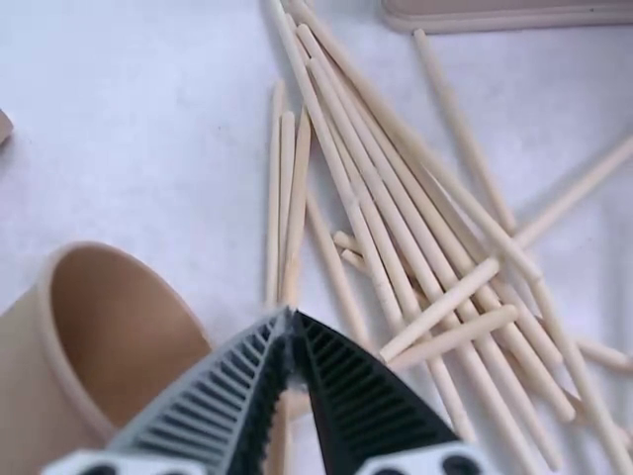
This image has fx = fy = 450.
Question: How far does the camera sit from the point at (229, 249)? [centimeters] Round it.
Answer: About 18 cm

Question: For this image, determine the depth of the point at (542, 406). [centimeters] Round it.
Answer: About 14 cm

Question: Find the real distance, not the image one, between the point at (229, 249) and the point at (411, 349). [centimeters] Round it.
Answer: About 8 cm

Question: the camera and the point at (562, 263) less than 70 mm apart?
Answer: No

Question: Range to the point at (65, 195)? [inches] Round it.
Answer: About 8 in

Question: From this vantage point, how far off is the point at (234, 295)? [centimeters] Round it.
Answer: About 17 cm

